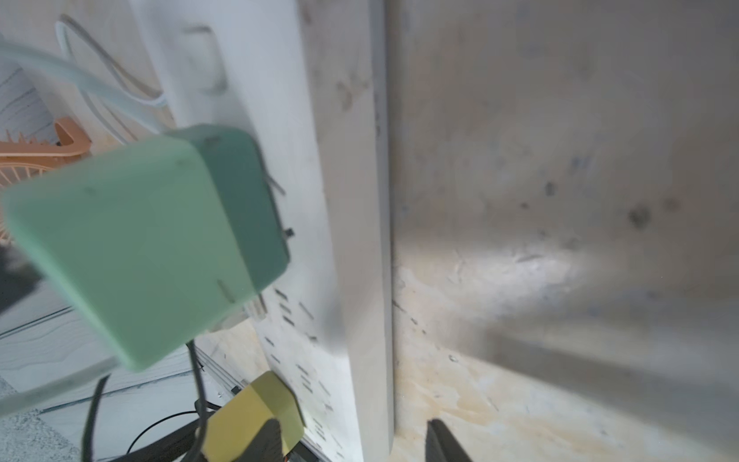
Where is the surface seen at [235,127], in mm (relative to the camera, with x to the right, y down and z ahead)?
(-33, -24, 73)

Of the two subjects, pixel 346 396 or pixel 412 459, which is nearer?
pixel 346 396

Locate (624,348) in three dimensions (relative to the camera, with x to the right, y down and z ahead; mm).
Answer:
(56, 25, 68)

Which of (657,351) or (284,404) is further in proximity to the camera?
(284,404)

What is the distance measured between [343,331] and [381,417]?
6.9 centimetres

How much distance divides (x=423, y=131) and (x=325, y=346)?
0.071 metres

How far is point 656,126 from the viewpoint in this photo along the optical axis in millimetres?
51

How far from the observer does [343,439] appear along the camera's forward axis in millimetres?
136

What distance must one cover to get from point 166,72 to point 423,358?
0.121 meters

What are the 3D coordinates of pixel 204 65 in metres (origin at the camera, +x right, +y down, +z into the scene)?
(-0.038, -0.035, 0.069)

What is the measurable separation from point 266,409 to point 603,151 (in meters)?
0.168

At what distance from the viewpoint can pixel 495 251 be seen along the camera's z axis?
7.7 centimetres

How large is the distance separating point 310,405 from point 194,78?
0.452 feet

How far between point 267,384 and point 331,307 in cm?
10.4

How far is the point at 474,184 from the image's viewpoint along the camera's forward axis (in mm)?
73

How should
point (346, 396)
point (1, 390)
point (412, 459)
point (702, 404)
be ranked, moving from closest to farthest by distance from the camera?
point (702, 404) < point (346, 396) < point (412, 459) < point (1, 390)

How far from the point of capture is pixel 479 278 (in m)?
0.084

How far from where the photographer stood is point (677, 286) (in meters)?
0.058

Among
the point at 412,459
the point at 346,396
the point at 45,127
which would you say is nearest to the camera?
the point at 346,396

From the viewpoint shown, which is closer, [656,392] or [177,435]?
[656,392]

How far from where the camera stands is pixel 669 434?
7.0 centimetres

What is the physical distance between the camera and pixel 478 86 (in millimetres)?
63

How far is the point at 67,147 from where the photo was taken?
304mm
